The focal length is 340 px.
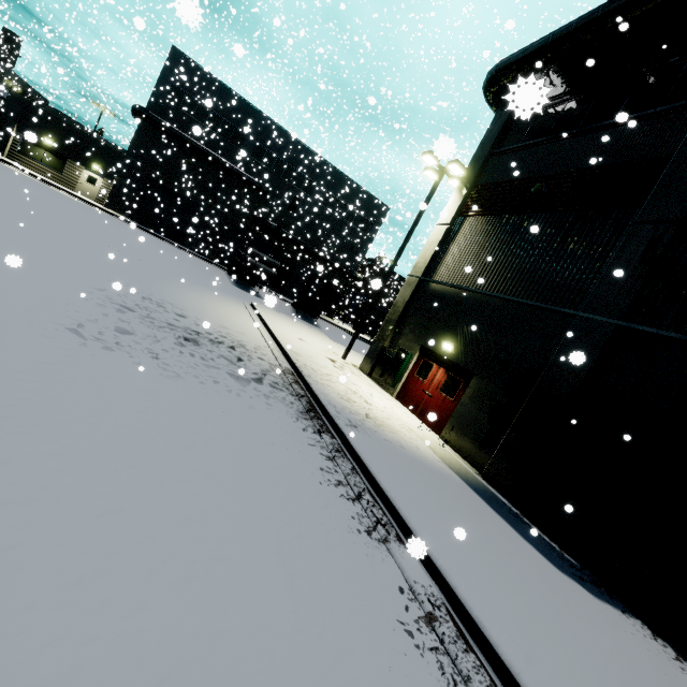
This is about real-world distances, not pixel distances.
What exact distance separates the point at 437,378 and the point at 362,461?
670 centimetres

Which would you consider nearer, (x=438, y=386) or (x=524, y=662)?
(x=524, y=662)

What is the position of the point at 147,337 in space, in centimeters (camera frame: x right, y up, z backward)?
(-424, 13, -743)

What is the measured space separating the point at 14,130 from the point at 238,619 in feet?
131

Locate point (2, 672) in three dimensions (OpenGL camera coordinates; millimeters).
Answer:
(-1839, -1775, -1854)

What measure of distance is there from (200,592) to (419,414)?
33.6ft

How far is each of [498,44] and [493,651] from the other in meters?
19.4

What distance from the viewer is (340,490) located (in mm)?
5426

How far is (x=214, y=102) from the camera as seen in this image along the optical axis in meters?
31.6

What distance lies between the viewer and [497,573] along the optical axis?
4855mm

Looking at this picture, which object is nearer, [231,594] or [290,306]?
[231,594]

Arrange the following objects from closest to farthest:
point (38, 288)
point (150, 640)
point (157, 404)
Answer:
point (150, 640) → point (157, 404) → point (38, 288)

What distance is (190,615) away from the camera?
2.59 m

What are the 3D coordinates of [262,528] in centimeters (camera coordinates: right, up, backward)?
(-89, -204, -379)

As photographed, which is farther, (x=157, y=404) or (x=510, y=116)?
(x=510, y=116)

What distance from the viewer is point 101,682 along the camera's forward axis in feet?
6.58

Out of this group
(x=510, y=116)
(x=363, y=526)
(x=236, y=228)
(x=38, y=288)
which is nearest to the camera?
(x=363, y=526)

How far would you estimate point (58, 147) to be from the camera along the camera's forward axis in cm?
2862

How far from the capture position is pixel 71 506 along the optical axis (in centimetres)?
293

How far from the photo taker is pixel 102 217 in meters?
24.8

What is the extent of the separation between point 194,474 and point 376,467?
10.5 ft

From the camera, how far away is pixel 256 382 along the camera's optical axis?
8180 millimetres

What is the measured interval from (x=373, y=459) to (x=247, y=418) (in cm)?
244
